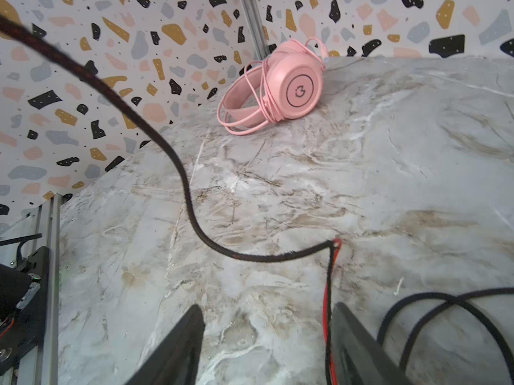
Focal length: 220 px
Where do I need to move, side to side and up and down, to be pointing at the pink headphones?
Adjust 3.8 centimeters to the right and 8.4 centimeters up.
Would the pink headphones remain out ahead of the end effector after it moves 60 centimeters forward?
no
